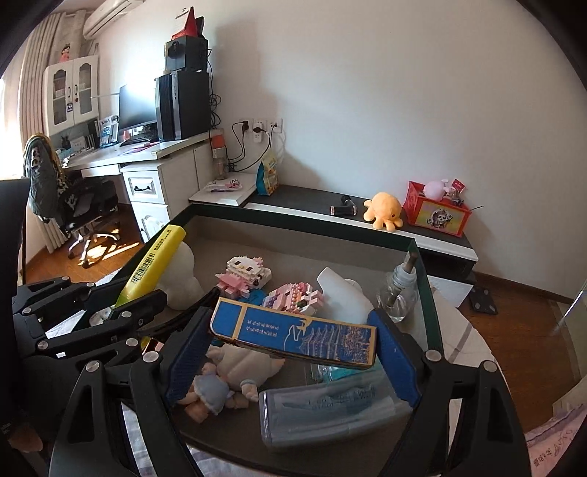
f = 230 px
depth check: the point at column 398, row 224 vs the point at column 385, row 179, which is farther The point at column 385, row 179.
Which is nearer to the camera, would you say: the point at column 156, row 144 or the point at column 254, row 333? The point at column 254, row 333.
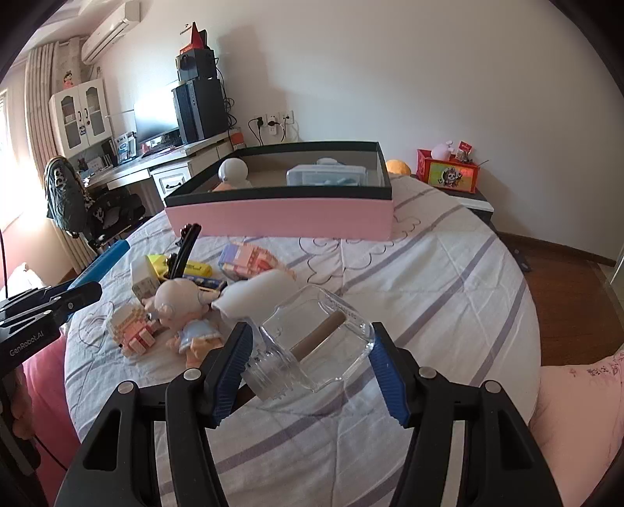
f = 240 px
depth check: the point at column 486, row 351 vs the point at column 326, row 120, which is farther The point at column 326, row 120.
Which is nearer to the camera, would you say: the point at column 307, row 416 or the point at column 238, row 83? The point at column 307, row 416.
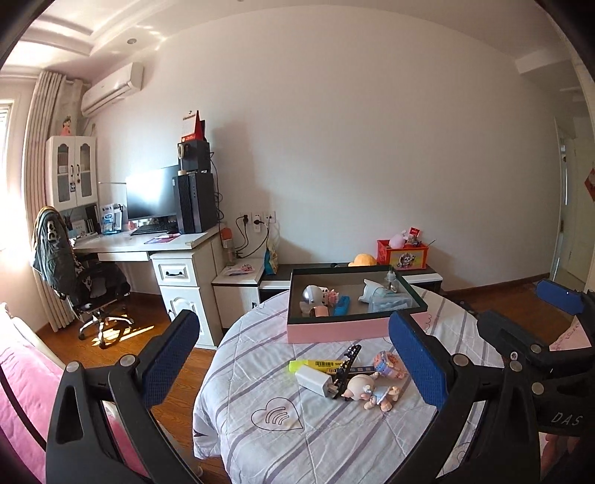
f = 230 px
depth check: the point at column 313, row 306 vs the point at column 446, row 108, which is farther The point at column 446, row 108.
Which is nearer to the camera, would you say: the point at column 248, row 61 or the point at column 411, row 359? The point at column 411, row 359.
